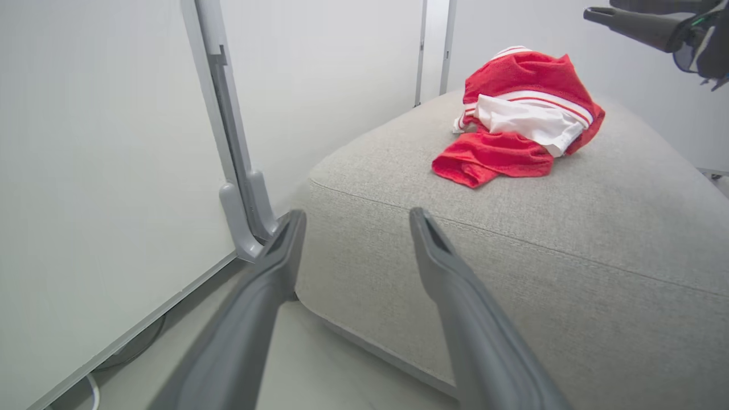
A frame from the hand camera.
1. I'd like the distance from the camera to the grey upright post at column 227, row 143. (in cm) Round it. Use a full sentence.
By my estimate, the grey upright post at column 227, row 143 is 58 centimeters from the camera.
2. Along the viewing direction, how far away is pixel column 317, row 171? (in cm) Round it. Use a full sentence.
The camera is separated from pixel column 317, row 171 by 42 centimeters.
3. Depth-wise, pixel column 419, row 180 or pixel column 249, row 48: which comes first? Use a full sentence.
In the depth comparison of pixel column 419, row 180 and pixel column 249, row 48, the closer one is pixel column 419, row 180.
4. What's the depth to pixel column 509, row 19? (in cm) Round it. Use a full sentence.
The depth of pixel column 509, row 19 is 105 centimeters.
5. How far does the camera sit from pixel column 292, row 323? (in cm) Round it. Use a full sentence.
From where the picture was taken, pixel column 292, row 323 is about 56 centimeters away.
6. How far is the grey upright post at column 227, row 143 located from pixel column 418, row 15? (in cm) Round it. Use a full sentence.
The real-world distance between the grey upright post at column 227, row 143 and pixel column 418, row 15 is approximately 112 centimeters.
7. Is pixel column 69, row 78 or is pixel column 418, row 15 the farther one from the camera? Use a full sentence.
Of pixel column 69, row 78 and pixel column 418, row 15, the one with the larger depth is pixel column 418, row 15.
